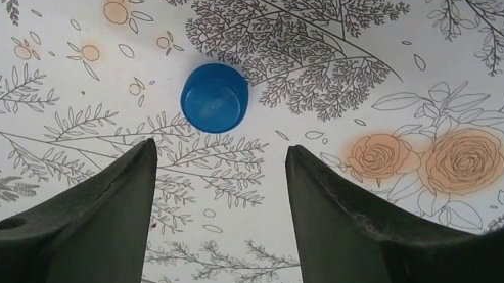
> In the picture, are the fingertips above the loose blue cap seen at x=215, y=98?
No.
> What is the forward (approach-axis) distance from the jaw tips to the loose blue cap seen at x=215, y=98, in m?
The loose blue cap seen at x=215, y=98 is 0.032m ahead.
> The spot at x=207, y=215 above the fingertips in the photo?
No.
